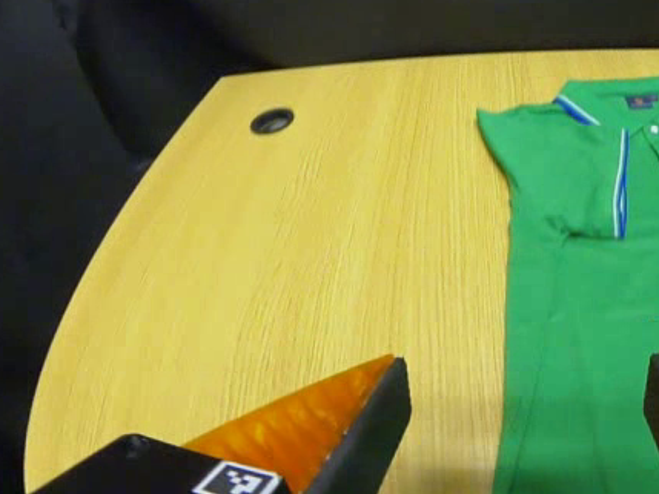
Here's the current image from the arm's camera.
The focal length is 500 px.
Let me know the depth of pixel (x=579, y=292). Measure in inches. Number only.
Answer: 11.1
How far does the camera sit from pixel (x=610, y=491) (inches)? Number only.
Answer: 7.6
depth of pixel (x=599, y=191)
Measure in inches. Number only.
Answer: 13.1
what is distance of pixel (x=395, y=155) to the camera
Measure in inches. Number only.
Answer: 17.6
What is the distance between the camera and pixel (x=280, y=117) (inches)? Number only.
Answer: 21.9
